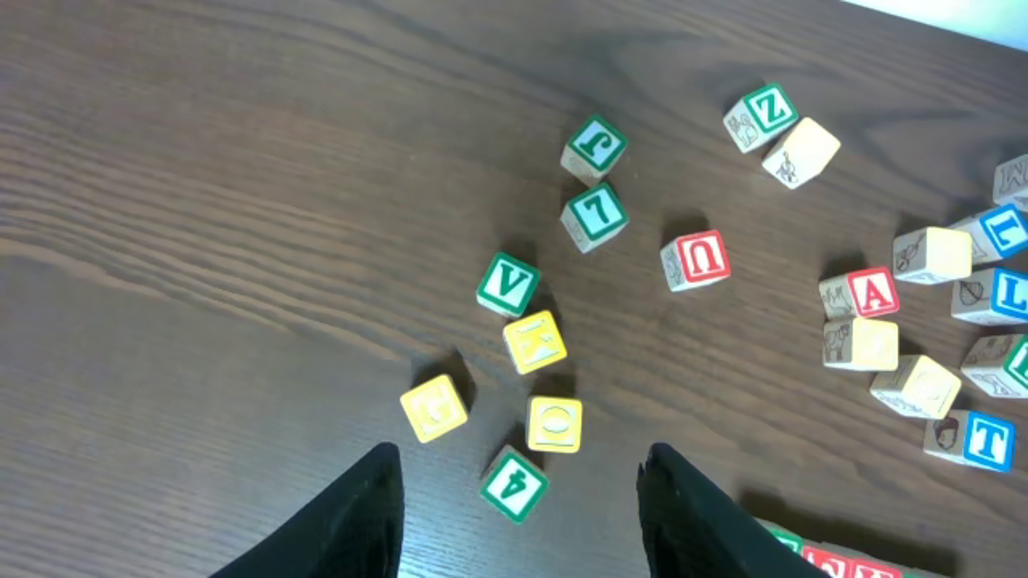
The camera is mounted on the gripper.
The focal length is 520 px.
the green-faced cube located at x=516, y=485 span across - 3.4 centimetres.
